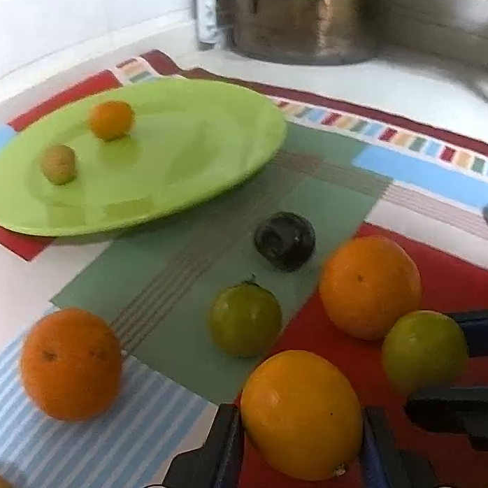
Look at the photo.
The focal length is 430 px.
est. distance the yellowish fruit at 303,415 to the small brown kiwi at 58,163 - 0.231 m
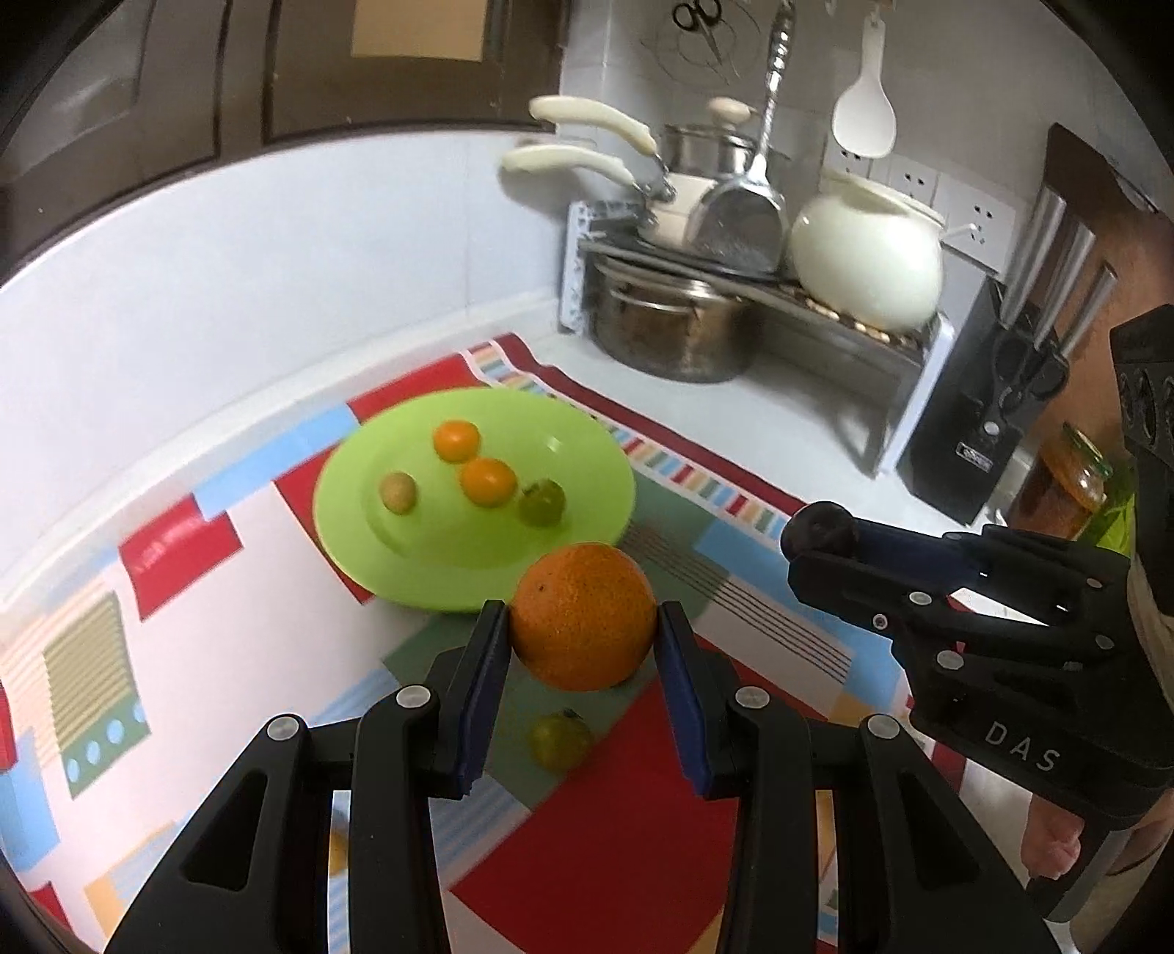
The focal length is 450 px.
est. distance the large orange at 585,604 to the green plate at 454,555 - 0.176 m
